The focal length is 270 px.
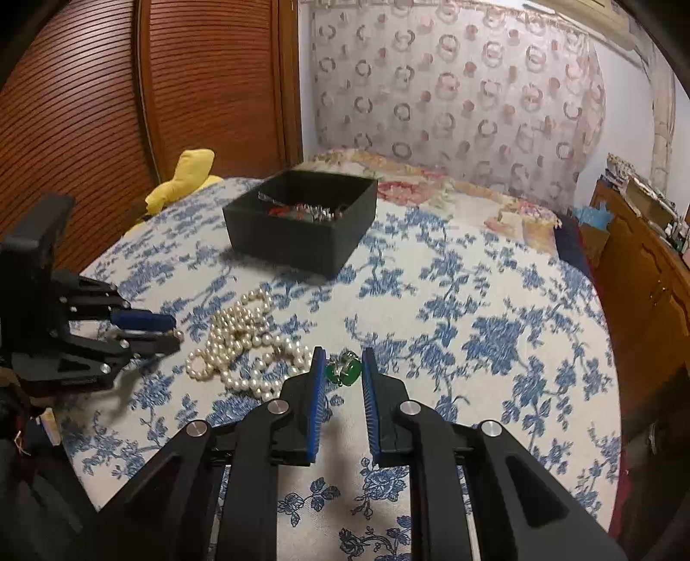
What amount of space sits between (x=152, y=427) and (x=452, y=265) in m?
0.310

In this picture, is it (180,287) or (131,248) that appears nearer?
(180,287)

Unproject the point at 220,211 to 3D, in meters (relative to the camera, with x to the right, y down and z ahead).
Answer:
(-0.189, -0.123, 0.365)

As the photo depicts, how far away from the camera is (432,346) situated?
19.0cm

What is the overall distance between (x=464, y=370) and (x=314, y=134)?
2435 millimetres

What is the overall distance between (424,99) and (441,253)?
6.221ft

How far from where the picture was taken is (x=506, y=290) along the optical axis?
9.31 inches

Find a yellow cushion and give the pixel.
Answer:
[186, 177]

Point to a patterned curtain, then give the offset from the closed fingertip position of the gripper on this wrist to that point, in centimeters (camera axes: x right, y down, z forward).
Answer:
(453, 95), offset (78.4, -143.6, 126.1)

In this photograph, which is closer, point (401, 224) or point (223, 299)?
point (223, 299)

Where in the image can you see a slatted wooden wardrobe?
[86, 108]

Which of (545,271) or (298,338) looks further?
(545,271)

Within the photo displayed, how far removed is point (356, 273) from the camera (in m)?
0.254

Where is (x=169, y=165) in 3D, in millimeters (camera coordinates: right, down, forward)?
(-623, -448, 720)

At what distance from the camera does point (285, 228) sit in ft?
0.747

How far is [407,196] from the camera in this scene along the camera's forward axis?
3.452 ft

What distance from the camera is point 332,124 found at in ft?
6.410

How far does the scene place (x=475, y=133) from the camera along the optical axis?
1507mm

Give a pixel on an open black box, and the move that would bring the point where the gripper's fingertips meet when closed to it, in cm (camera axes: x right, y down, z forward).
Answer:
[298, 246], offset (-4.2, -7.7, 10.7)

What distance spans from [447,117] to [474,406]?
2.035 m

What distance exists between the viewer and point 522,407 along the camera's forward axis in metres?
0.147
